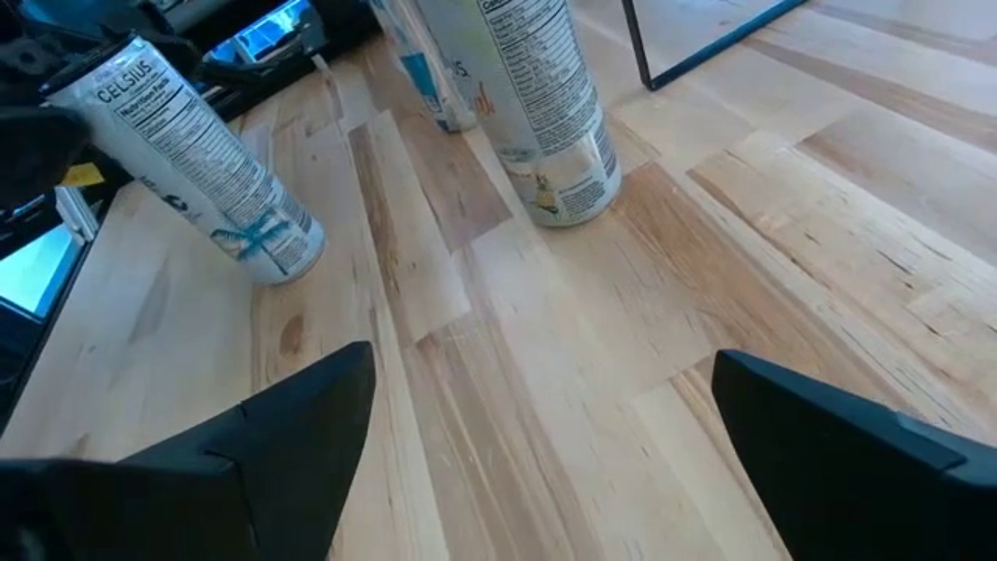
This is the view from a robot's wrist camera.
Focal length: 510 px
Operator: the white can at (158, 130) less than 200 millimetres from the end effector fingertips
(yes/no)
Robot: no
